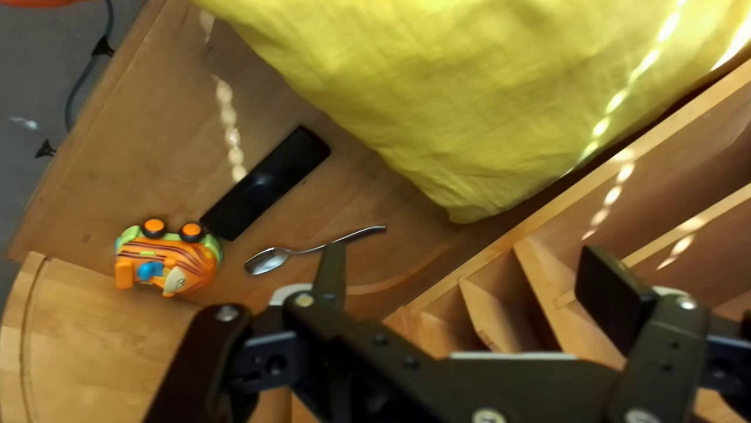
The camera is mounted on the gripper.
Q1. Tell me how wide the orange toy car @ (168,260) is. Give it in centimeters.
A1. Close to 8.0 cm.

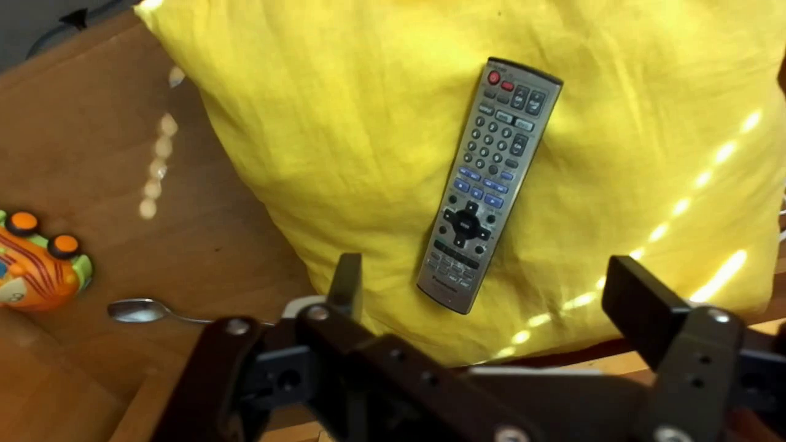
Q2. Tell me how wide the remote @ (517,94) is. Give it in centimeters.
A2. Close to 4.9 cm.

